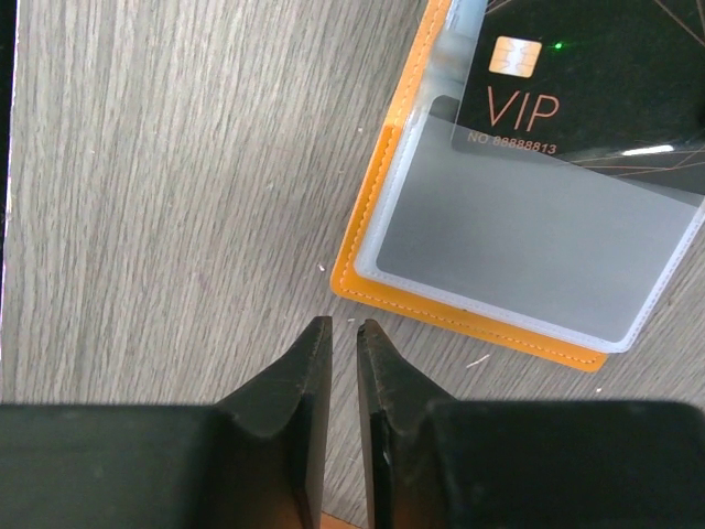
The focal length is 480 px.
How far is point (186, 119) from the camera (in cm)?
14.5
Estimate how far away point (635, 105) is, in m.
0.117
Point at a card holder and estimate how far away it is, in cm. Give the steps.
Pixel: (517, 248)
Opposite edges: (380, 136), (689, 243)
Size in pixels = sqrt((689 - 380)^2 + (243 - 136)^2) = 327 px
True size ≈ 10.0 cm
Depth = focal length * true size / size in pixels = 480 * 10.0 / 327 = 14.7 cm
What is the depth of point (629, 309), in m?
0.153
